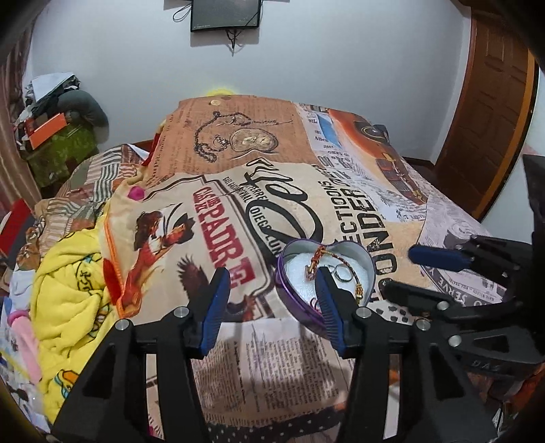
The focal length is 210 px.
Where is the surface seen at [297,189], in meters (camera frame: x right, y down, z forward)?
(0.035, -0.044, 0.303)

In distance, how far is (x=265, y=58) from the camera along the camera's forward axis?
1015 millimetres

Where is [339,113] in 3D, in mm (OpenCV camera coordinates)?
(247, -394, 681)

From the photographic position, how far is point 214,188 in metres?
0.37

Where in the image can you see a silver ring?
(341, 273)

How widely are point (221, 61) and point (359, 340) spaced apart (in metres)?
1.42

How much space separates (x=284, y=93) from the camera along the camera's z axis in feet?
3.98

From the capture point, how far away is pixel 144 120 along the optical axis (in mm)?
1138

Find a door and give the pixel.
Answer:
(491, 112)

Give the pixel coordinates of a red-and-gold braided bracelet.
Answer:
(318, 257)

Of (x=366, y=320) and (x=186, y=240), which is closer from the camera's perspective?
(x=366, y=320)

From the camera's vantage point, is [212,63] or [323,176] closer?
[323,176]

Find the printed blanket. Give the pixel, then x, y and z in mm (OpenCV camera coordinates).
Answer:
[375,218], at (145, -2, 273)

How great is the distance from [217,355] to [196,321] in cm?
12.3

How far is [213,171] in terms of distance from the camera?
1.416 ft

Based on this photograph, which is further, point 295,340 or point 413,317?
point 413,317

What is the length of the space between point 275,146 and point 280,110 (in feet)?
0.67

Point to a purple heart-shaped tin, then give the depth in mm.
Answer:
(290, 290), 175 mm

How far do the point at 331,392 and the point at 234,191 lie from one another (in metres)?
0.28

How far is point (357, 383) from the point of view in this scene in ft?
0.14

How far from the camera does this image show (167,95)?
41.94 inches

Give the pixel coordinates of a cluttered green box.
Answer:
(58, 150)

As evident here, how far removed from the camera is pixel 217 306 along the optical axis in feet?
0.30
